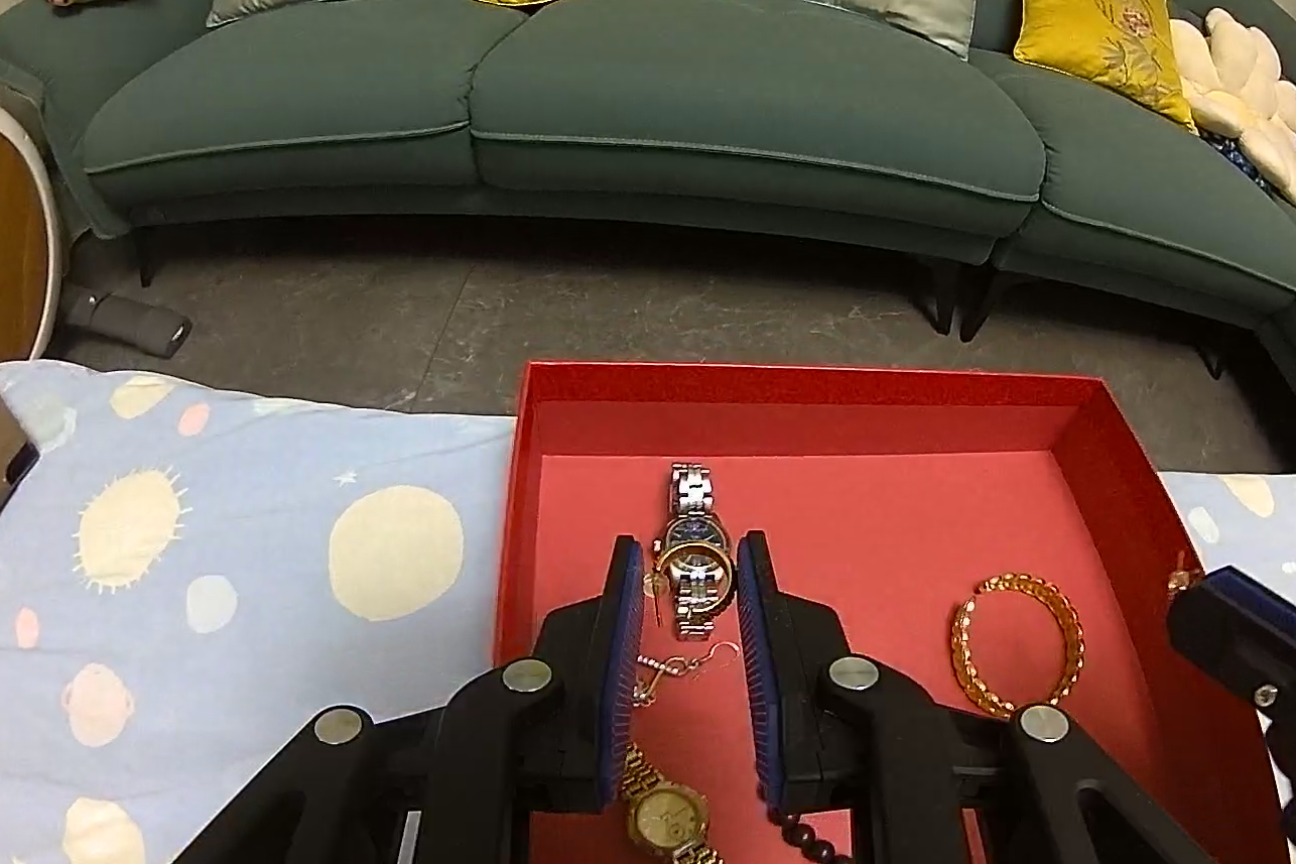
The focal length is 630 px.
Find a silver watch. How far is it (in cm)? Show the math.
Pixel: (693, 569)
Edges: (694, 464), (694, 640)
Span in the image = 640 − 464 = 176 px
True span ≈ 5.9 cm
Depth = focal length × true span / span in the image = 630 × 5.9 / 176 = 21.1 cm
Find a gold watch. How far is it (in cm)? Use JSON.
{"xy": [666, 819], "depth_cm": 14.0}
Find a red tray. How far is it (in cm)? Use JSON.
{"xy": [890, 491], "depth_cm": 24.0}
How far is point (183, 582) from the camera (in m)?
0.170
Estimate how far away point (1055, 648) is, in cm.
19.7
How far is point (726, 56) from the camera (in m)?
0.648
